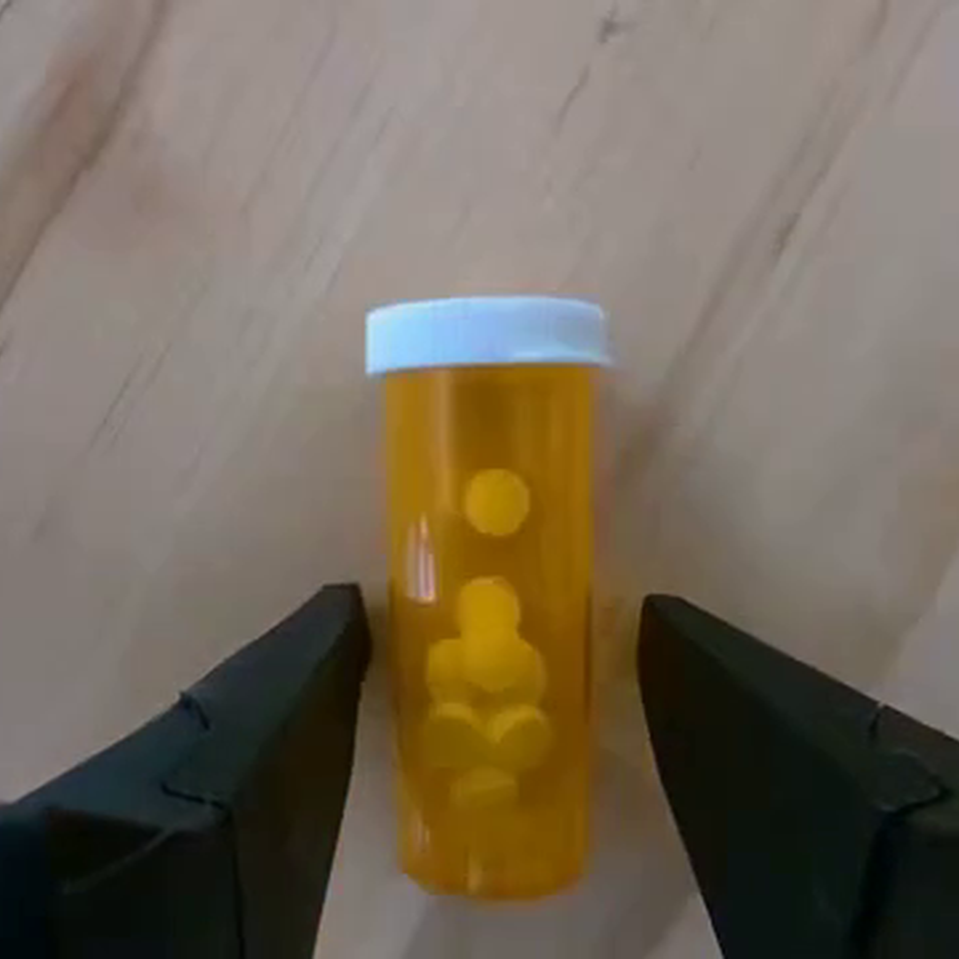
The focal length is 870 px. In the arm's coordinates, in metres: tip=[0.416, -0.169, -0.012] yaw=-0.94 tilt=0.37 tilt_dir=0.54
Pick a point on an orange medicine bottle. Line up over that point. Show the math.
Orange medicine bottle: pixel (488, 614)
Where the gripper would land: (514, 637)
Gap right in the picture: about -0.004 m
Gap up in the picture: about 0.006 m
Picture right, in the arm's axes = (cos(yaw), sin(yaw)) = (cos(-0.94), sin(-0.94)) = (0.590, -0.808)
Picture up, in the arm's axes = (-sin(yaw), cos(yaw)) = (0.808, 0.590)
Move = gap right * picture right + gap up * picture up = -0.004 * (0.590, -0.808) + 0.006 * (0.808, 0.590) = (0.002, 0.007) m
New position = tip + move = (0.416, -0.169) + (0.002, 0.007) = (0.418, -0.162) m
Distance to move = sqrt(0.002^2 + 0.007^2) = 0.007 m
Lined up to begin with (within 0.02 m)? 0.007 < 0.02, so yes
